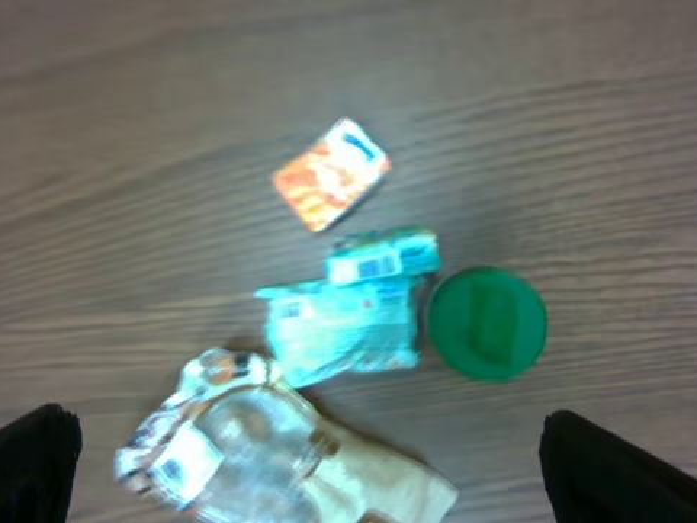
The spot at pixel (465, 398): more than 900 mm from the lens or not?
no
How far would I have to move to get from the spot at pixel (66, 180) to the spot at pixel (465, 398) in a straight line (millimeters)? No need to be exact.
367 mm
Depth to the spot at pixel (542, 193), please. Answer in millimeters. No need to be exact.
354 mm
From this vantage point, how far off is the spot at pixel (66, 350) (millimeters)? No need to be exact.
381 mm
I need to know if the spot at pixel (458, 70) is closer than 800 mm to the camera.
yes
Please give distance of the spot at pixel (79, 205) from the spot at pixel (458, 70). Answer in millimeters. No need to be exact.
323 mm
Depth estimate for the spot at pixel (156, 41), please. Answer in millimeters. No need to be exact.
372 mm
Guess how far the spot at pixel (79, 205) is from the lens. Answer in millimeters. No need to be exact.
379 mm
